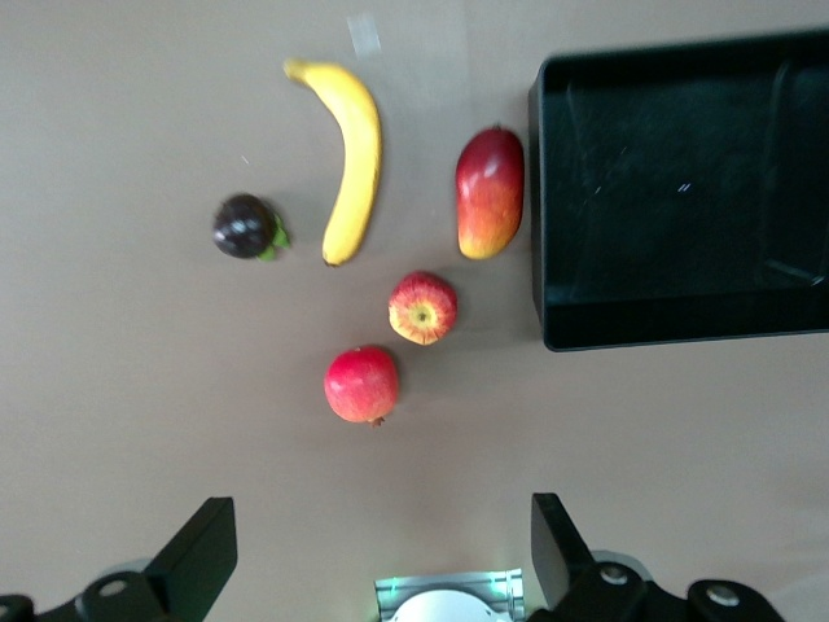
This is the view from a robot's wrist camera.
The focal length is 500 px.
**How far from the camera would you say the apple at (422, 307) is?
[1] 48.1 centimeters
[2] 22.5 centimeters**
1

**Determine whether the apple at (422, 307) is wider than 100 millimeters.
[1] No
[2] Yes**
1

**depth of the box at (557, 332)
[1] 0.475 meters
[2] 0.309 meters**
1

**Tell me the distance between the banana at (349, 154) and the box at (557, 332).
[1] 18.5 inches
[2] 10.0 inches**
2

